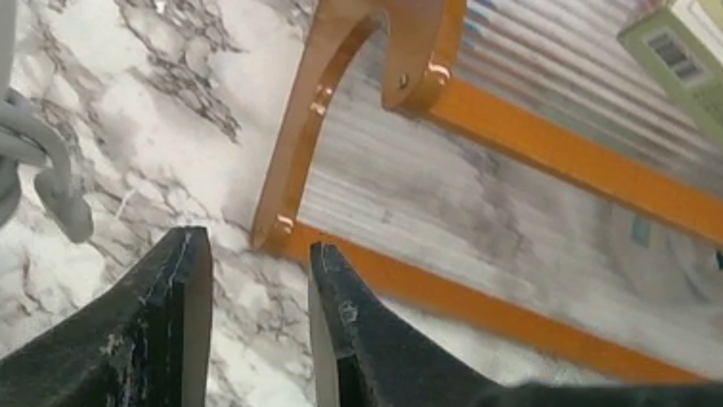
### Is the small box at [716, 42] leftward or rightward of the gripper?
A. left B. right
B

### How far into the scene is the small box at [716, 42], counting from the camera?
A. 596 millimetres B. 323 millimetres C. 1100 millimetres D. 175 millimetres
B

